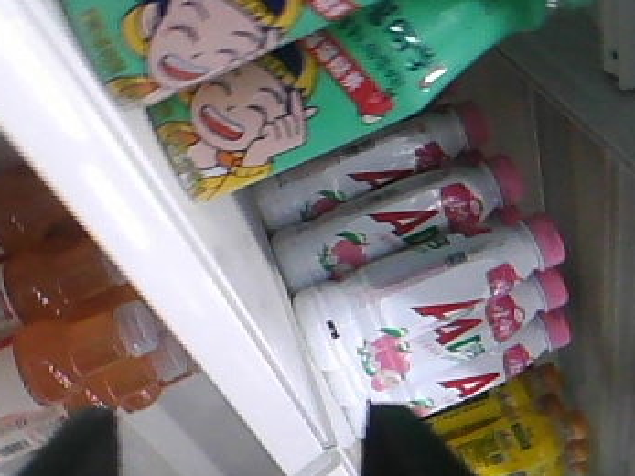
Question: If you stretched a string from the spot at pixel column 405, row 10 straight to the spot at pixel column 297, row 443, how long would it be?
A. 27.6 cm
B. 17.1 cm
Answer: A

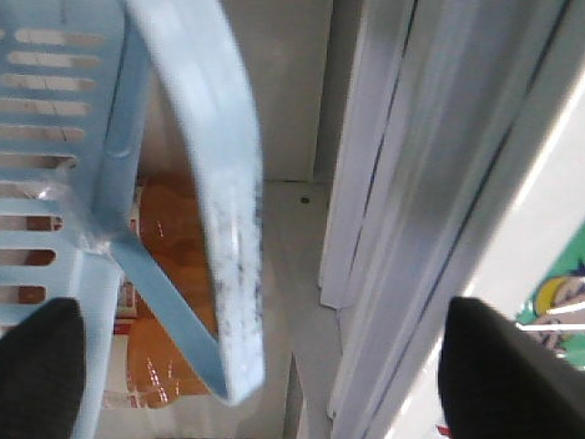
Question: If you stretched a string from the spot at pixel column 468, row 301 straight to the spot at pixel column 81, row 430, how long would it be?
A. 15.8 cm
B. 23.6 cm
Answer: A

